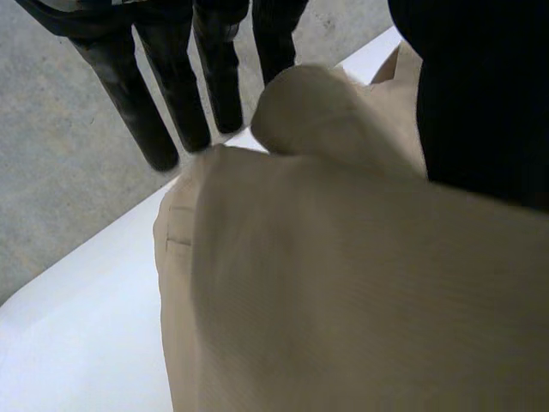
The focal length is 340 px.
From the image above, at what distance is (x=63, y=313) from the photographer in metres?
0.41

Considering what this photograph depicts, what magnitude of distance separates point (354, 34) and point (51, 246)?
691 millimetres

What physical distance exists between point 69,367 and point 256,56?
54.2 centimetres

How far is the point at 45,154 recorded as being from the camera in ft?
1.69

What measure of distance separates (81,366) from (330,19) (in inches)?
26.76

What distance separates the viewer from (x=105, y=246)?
51.4cm

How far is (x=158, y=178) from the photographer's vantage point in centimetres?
60.2

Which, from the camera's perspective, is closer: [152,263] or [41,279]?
[152,263]

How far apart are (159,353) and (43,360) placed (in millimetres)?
175

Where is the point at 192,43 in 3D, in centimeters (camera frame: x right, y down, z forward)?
(-13.7, -27.4, 55.4)

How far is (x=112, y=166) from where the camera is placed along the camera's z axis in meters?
0.56

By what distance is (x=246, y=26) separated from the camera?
23.01 inches

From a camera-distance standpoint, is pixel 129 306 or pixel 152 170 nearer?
pixel 129 306

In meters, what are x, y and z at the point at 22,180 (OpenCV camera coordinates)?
(-0.388, -0.043, 0.513)

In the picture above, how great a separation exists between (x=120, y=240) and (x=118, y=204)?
108 millimetres

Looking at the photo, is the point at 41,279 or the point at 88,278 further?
the point at 41,279

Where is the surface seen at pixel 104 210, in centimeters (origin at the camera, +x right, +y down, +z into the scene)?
(-29.5, 0.3, 57.9)

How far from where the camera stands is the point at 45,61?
478mm

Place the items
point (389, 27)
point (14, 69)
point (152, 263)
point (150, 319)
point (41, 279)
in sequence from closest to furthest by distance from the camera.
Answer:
1. point (150, 319)
2. point (152, 263)
3. point (14, 69)
4. point (41, 279)
5. point (389, 27)

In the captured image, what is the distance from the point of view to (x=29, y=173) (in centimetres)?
51.4

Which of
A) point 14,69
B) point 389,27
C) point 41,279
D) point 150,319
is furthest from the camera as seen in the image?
point 389,27

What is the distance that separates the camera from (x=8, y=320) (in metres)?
0.48

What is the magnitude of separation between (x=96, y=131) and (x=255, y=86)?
0.28 metres
